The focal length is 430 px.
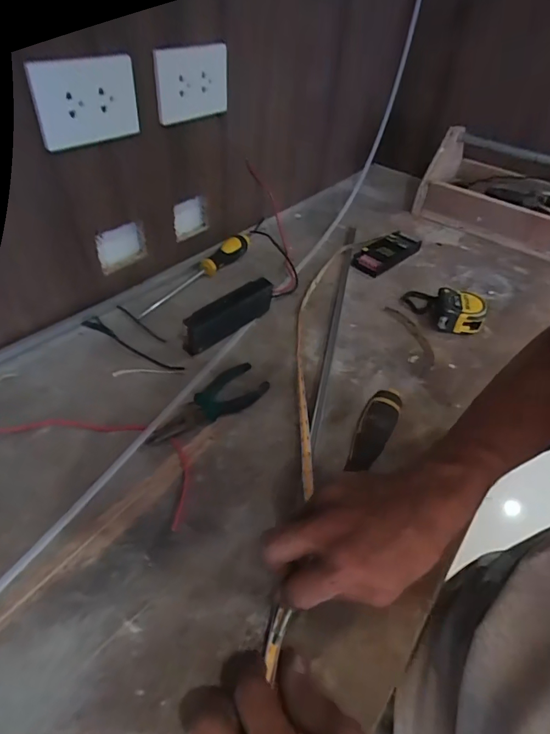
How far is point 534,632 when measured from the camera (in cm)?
27.7

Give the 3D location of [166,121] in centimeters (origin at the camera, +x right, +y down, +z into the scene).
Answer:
(-14.1, -31.7, 55.8)

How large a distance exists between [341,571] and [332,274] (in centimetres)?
51.5

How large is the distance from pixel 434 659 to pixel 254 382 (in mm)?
330

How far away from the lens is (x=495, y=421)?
33.8cm

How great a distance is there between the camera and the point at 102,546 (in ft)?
1.241

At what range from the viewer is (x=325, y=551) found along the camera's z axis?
291 millimetres

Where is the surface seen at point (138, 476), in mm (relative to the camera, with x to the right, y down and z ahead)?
(-134, 107, 424)

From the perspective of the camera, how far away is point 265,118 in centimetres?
97.9

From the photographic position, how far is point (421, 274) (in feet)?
2.419

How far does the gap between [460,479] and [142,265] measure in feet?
1.750

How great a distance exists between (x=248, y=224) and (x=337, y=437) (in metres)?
0.494

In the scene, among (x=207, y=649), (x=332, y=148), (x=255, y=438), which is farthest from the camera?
(x=332, y=148)

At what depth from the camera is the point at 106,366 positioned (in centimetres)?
52.9

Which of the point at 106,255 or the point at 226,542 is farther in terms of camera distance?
the point at 106,255

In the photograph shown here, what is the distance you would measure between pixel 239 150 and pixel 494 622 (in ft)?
2.245

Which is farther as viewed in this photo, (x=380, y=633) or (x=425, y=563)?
(x=380, y=633)

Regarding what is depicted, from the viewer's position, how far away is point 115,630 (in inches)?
13.13

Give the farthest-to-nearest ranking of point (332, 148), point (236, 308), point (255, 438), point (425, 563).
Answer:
point (332, 148)
point (236, 308)
point (255, 438)
point (425, 563)

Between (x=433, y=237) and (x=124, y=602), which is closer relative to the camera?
(x=124, y=602)

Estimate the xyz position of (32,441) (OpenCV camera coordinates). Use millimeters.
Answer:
(-248, 77, 441)

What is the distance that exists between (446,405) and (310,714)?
358mm

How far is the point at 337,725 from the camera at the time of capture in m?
0.273
